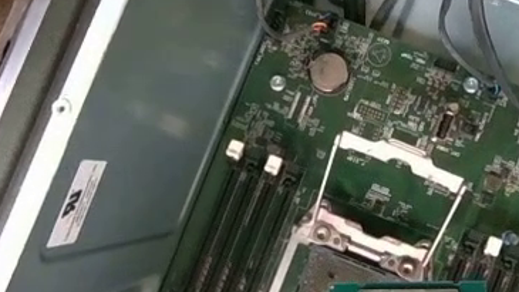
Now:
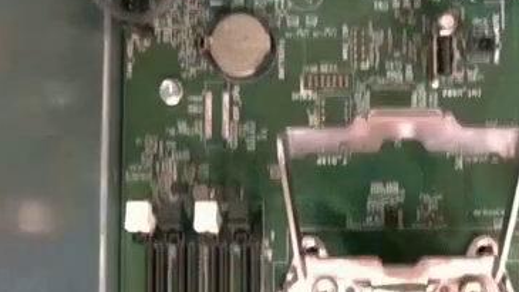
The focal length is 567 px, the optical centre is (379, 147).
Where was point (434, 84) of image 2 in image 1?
[433, 139]
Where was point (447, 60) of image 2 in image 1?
[444, 129]
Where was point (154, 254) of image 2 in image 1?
[232, 173]
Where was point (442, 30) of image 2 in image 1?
[449, 111]
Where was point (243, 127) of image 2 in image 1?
[311, 120]
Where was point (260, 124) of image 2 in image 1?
[322, 122]
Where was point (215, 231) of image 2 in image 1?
[274, 174]
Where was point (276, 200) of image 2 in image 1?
[315, 170]
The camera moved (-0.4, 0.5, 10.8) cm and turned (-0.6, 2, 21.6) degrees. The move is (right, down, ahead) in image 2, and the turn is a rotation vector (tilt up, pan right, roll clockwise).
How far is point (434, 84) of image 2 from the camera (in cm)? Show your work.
Match in image 1: (433, 139)
Lens distortion: small
Corrected for the turn = (433, 139) rotated by (0.6, -2, -21.6) degrees = (406, 118)
Parallax in y = 118 - 84 = 34 px
Pixels from centre = 118 - 147 = -29 px
Depth = (focal length * move down - pixels from centre * move ahead) / parallax = (567 * 0.5 - (-29) * 10.8) / 34 = (283.5 - (-313.2)) / 34 = 596.7 / 34 = 17.6 cm
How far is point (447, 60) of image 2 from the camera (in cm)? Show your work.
Match in image 1: (444, 129)
Lens distortion: small
Corrected for the turn = (444, 129) rotated by (0.6, -2, -21.6) degrees = (412, 104)
Parallax in y = 104 - 60 = 44 px
Pixels from centre = 104 - 147 = -43 px
Depth = (focal length * move down - pixels from centre * move ahead) / parallax = (567 * 0.5 - (-43) * 10.8) / 44 = (283.5 - (-464.4)) / 44 = 747.9 / 44 = 17.0 cm
